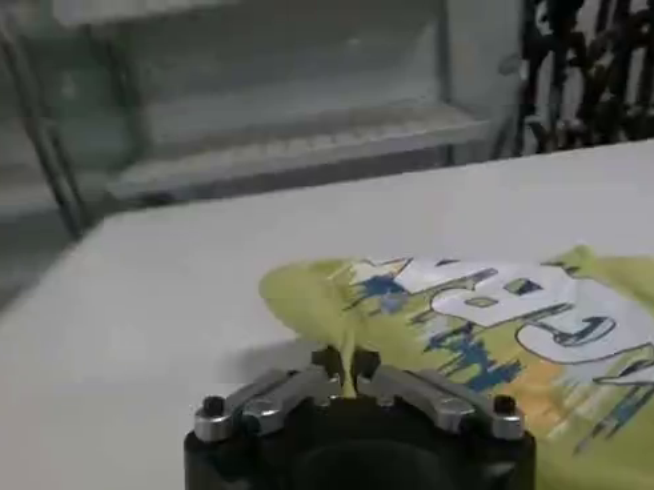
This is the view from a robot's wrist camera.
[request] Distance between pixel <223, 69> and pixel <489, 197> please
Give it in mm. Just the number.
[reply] 1017
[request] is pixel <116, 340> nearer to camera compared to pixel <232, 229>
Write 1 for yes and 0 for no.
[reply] 1
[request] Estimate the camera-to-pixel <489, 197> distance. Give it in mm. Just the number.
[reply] 485
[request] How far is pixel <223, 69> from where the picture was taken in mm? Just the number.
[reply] 1261
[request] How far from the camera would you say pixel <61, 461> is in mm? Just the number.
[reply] 239
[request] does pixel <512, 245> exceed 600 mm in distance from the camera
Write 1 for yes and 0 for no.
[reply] 0
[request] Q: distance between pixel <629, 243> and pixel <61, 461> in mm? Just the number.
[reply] 435
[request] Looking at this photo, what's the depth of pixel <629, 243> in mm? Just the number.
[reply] 365
